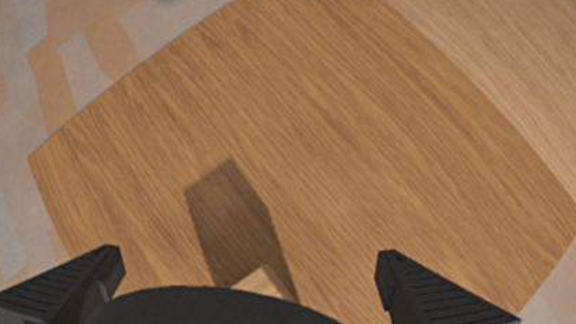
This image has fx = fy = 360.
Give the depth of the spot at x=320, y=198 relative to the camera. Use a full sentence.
The spot at x=320, y=198 appears at a camera distance of 26.4 centimetres.

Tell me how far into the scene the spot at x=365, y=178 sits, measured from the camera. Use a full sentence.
The camera is separated from the spot at x=365, y=178 by 26.6 centimetres.

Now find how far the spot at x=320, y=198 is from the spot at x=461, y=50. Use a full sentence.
The real-world distance between the spot at x=461, y=50 and the spot at x=320, y=198 is approximately 116.0 centimetres.

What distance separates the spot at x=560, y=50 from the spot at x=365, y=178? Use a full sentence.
The spot at x=560, y=50 and the spot at x=365, y=178 sit about 146.2 centimetres from each other.

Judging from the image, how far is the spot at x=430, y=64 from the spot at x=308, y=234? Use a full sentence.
The spot at x=308, y=234 lies at a distance from the spot at x=430, y=64 of about 17.8 centimetres.

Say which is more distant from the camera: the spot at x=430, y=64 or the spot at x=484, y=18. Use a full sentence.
Out of the spot at x=430, y=64 and the spot at x=484, y=18, the one further from the camera is the spot at x=484, y=18.

